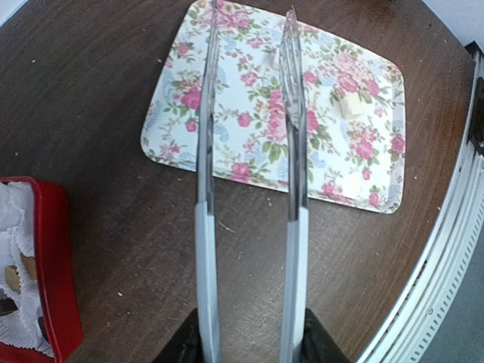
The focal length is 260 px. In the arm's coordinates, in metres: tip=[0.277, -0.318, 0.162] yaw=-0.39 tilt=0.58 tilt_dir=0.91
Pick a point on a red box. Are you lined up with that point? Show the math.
Red box: at (51, 200)
Going straight down, the gripper lands at: (224, 264)
Offset right in the image ≈ -0.163 m
Offset up in the image ≈ 0.053 m
Image right, in the arm's axes = (cos(yaw), sin(yaw)) = (cos(-0.39), sin(-0.39)) = (0.925, -0.380)
Image up, in the arm's axes = (-sin(yaw), cos(yaw)) = (0.380, 0.925)
Move = offset right · image right + offset up · image up = -0.163 · (0.925, -0.380) + 0.053 · (0.380, 0.925) = (-0.131, 0.111) m
New position = tip + move = (0.277, -0.318) + (-0.131, 0.111) = (0.146, -0.207) m
Length of the move = √((-0.131)² + 0.111²) = 0.172 m
Lined up (within 0.02 m)? 0.172 ≥ 0.02, so no
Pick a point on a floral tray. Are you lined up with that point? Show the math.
Floral tray: at (357, 155)
Going straight down, the gripper lands at: (224, 264)
Offset right in the image ≈ 0.150 m
Offset up in the image ≈ 0.118 m
Image right, in the arm's axes = (cos(yaw), sin(yaw)) = (cos(-0.39), sin(-0.39)) = (0.925, -0.380)
Image up, in the arm's axes = (-sin(yaw), cos(yaw)) = (0.380, 0.925)
Move = offset right · image right + offset up · image up = 0.150 · (0.925, -0.380) + 0.118 · (0.380, 0.925) = (0.184, 0.052) m
New position = tip + move = (0.277, -0.318) + (0.184, 0.052) = (0.461, -0.266) m
Length of the move = √(0.184² + 0.052²) = 0.191 m
Lined up (within 0.02 m)? 0.191 ≥ 0.02, so no
